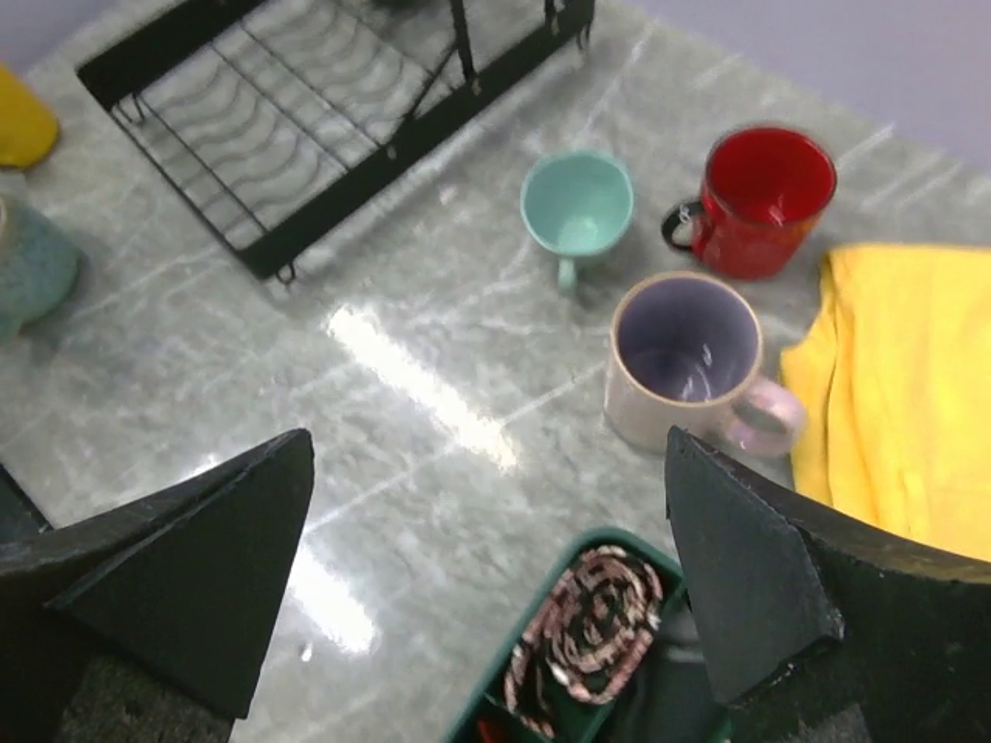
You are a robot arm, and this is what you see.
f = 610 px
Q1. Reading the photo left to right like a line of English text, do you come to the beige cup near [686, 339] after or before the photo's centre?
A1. after

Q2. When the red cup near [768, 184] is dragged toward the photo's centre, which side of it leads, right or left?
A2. left

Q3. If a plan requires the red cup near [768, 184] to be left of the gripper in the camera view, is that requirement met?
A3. no

